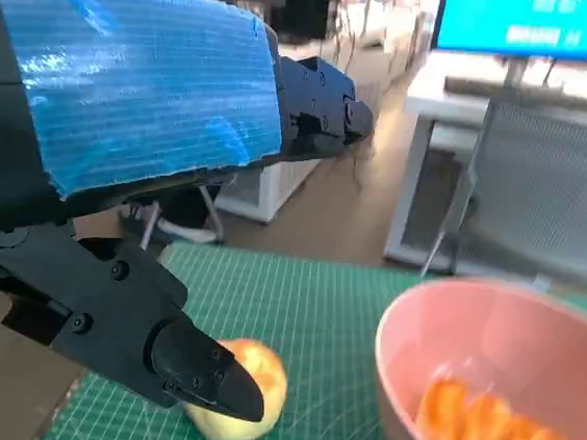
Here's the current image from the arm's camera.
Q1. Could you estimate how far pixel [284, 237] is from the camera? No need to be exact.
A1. 1.5 m or so.

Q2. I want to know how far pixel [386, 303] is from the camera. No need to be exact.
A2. Roughly 0.4 m.

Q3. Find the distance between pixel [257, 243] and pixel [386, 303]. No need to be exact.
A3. Somewhere around 1.1 m.

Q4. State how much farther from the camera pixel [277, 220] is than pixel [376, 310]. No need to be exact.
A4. Something like 1.2 m.

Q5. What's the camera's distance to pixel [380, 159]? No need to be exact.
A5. About 2.3 m from the camera.

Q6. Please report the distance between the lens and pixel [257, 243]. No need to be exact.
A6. Close to 1.5 m.

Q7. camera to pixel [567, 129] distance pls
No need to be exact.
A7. It's 0.9 m away.

